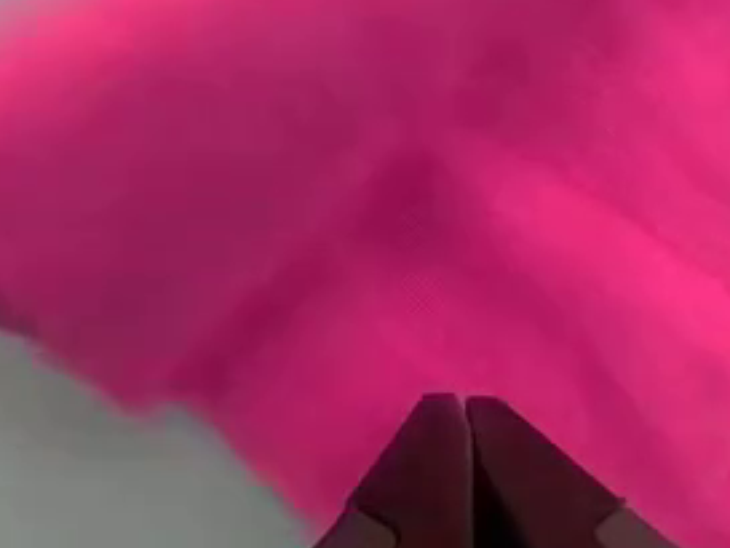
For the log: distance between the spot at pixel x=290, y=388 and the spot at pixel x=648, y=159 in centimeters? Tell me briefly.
Roughly 6.8 centimeters in a straight line.
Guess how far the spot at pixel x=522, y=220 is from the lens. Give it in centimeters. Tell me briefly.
Depth: 13.6 centimeters.
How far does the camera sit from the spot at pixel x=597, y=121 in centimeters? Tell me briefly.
13.9 centimeters from the camera.
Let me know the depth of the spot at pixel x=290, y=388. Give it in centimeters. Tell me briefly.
The depth is 13.0 centimeters.
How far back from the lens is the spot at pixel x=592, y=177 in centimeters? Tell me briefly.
About 13.8 centimeters from the camera.
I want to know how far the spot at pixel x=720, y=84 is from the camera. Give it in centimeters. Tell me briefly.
Roughly 14.3 centimeters from the viewpoint.
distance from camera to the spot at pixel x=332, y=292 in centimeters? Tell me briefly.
It's roughly 13.2 centimeters from the lens.
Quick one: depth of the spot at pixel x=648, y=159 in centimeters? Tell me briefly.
Estimated at 13.9 centimeters.
